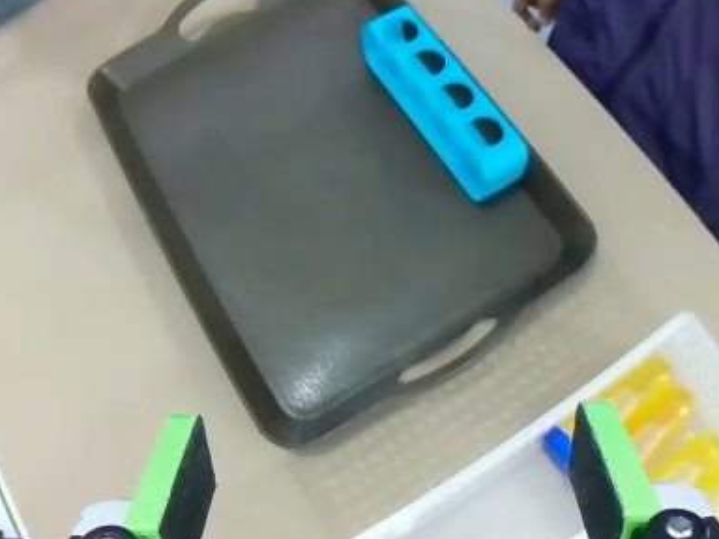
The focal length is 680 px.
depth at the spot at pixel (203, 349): 51 centimeters.
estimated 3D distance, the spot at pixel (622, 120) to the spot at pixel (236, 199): 39 centimeters.
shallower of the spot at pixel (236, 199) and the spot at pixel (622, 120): The spot at pixel (236, 199).
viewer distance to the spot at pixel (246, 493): 48 centimeters.
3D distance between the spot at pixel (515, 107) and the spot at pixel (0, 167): 48 centimeters.
